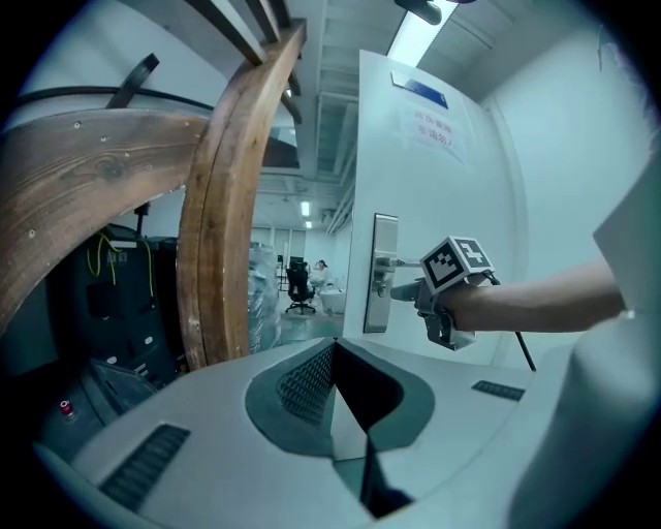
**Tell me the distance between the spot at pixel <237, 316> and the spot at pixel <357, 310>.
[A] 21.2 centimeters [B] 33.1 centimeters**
B

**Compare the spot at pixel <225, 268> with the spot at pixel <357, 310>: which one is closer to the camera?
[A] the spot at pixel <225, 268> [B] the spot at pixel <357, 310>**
A

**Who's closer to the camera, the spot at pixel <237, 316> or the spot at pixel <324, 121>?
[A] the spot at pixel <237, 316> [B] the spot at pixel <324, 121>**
A

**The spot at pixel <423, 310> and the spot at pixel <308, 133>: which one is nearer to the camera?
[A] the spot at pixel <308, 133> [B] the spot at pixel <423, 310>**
B

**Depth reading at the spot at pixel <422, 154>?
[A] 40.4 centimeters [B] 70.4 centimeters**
A

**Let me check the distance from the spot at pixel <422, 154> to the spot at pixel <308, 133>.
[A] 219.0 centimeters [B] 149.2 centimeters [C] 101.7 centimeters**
B

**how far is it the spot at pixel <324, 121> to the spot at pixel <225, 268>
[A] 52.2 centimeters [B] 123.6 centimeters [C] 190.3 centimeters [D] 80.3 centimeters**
C

